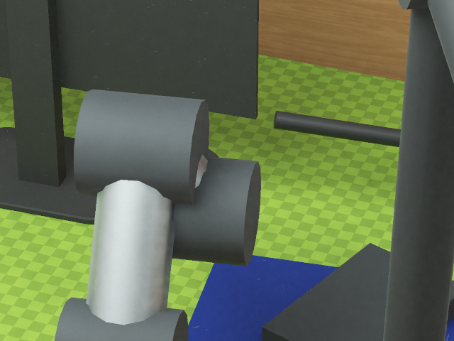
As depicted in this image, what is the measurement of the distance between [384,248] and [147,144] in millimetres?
585

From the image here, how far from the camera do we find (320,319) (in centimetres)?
209.5

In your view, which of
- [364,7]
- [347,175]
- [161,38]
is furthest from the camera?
[364,7]

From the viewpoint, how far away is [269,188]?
7.777 feet

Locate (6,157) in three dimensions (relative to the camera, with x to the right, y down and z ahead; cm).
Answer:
(-28.6, -1.7, 241.3)

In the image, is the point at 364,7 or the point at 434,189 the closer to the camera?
the point at 434,189

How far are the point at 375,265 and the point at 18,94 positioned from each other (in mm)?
493

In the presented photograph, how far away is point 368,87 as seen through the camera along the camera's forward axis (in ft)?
8.46

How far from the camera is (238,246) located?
5.884 feet

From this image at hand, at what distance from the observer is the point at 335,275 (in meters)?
2.16

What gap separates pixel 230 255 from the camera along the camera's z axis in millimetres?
1806

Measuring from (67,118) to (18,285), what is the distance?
373 mm

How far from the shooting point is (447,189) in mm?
1493

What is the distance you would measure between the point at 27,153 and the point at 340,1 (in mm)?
509

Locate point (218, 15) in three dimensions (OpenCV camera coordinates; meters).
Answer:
(-0.010, -0.182, 2.178)

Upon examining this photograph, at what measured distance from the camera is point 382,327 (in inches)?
81.98

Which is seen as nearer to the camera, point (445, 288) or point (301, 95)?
point (445, 288)

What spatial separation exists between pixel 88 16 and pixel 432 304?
0.81m

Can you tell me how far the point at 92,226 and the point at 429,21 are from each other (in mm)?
976

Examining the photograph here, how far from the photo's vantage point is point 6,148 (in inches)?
95.73

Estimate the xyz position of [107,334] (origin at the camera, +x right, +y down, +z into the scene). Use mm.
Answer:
(-113, 156, 1761)

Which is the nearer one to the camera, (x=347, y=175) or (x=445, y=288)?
(x=445, y=288)

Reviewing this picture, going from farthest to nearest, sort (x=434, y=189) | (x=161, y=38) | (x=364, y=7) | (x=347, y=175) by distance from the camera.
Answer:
1. (x=364, y=7)
2. (x=347, y=175)
3. (x=161, y=38)
4. (x=434, y=189)
